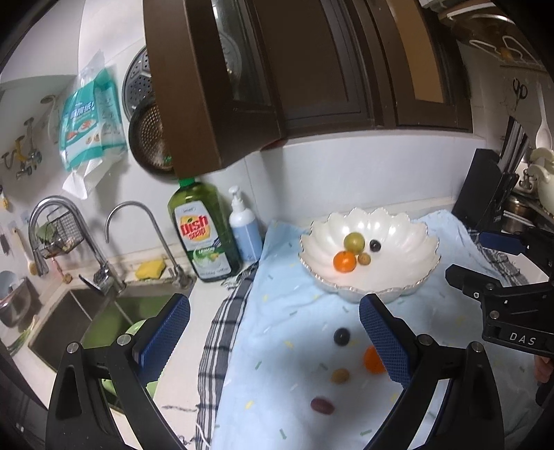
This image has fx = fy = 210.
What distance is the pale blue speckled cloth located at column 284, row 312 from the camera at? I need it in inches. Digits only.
13.9
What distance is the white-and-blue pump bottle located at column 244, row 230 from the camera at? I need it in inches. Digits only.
18.0
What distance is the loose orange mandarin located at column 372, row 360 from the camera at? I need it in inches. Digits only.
8.4
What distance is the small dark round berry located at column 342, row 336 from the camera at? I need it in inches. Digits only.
10.7
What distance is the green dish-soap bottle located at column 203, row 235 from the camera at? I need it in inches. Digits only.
16.4
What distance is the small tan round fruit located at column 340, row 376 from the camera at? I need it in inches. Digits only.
8.7
